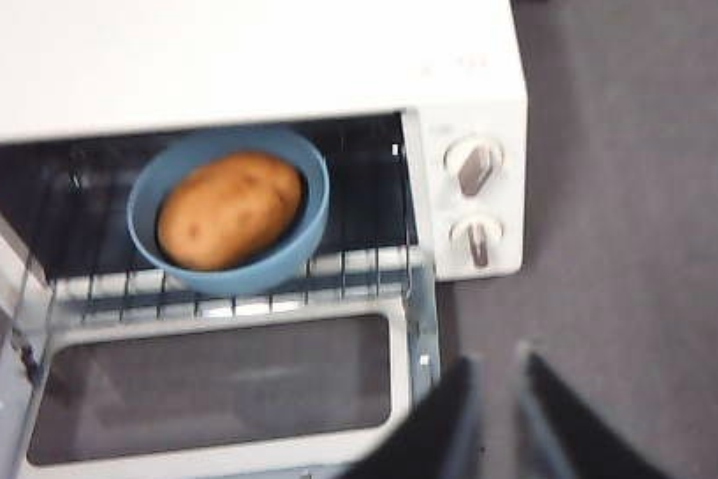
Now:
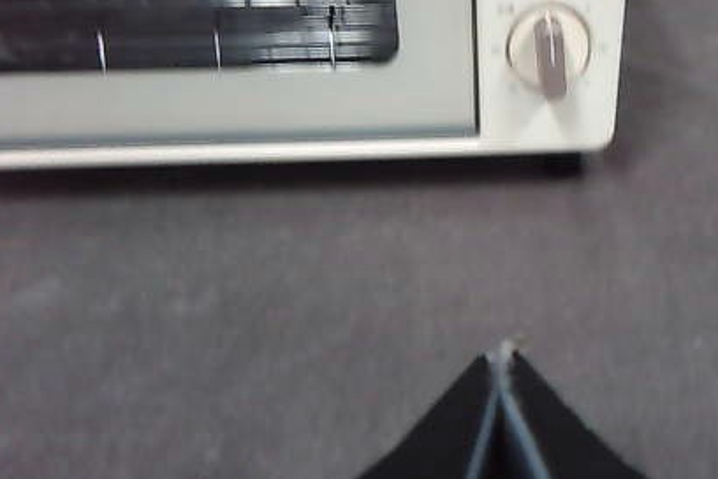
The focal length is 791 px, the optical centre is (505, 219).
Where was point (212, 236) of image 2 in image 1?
[270, 349]
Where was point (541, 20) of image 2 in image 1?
[470, 225]
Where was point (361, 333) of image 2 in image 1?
[375, 425]
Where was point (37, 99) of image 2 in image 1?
[148, 285]
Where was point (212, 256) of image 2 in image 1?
[274, 367]
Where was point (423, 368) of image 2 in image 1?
hidden
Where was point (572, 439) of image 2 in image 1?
on the gripper
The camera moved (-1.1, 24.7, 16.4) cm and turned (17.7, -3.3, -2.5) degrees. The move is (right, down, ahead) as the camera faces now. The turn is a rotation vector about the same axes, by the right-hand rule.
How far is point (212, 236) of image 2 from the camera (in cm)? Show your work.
Match in image 1: (270, 349)
Lens distortion: small
With the camera's turn undone = (270, 349) rotated by (-17.7, 3.3, 2.5) degrees = (286, 607)
Parallax in y = 607 − 236 = 371 px
Pixels from centre = 607 − 219 = 388 px
Depth = (focal length × move down − pixels from centre × move ahead) ÷ parallax = (791 × 24.7 − 388 × 16.4) ÷ 371 = (19537.7 − 6363.2) ÷ 371 = 13174.5 ÷ 371 = 35.5 cm
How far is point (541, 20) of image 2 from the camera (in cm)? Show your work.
Match in image 1: (470, 225)
Lens distortion: small
With the camera's turn undone = (470, 225) rotated by (-17.7, 3.3, 2.5) degrees = (510, 477)
Parallax in y = 477 − 20 = 457 px
Pixels from centre = 477 − 219 = 258 px
Depth = (focal length × move down − pixels from centre × move ahead) ÷ parallax = (791 × 24.7 − 258 × 16.4) ÷ 457 = (19537.7 − 4231.2) ÷ 457 = 15306.5 ÷ 457 = 33.5 cm
